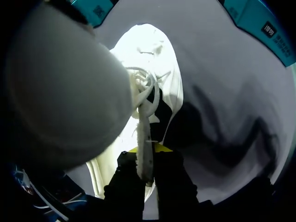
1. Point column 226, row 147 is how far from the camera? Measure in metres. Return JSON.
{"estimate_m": 0.123}
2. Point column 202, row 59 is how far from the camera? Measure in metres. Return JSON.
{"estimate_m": 0.141}
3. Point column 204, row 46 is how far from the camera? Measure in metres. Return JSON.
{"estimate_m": 0.139}
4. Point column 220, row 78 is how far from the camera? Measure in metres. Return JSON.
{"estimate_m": 0.132}
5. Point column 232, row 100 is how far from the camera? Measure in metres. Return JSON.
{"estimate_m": 0.125}
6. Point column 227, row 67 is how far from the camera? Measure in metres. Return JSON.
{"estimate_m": 0.128}
